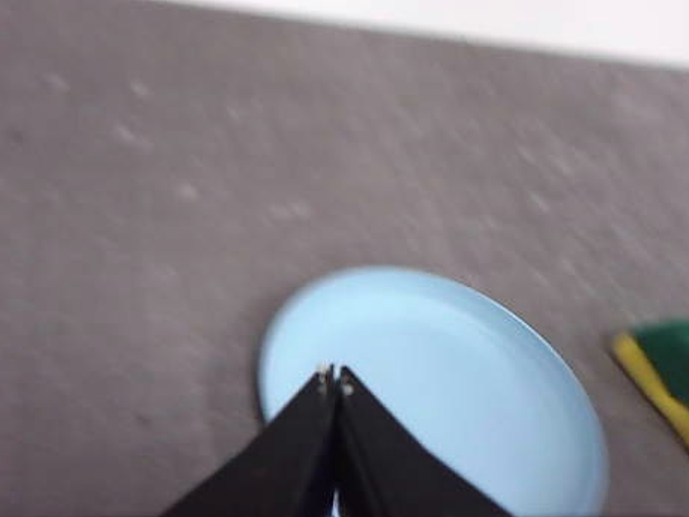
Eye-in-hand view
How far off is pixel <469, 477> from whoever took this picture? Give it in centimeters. That's 37.8 centimeters.
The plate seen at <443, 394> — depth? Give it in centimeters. I'd estimate 41.5 centimeters.
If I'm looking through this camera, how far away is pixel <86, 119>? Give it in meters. Around 0.526 meters.
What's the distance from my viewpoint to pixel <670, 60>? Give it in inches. The depth is 39.5 inches.
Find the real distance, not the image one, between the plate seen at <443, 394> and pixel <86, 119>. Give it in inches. Around 13.4 inches, point to point.
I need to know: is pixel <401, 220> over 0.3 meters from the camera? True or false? True.
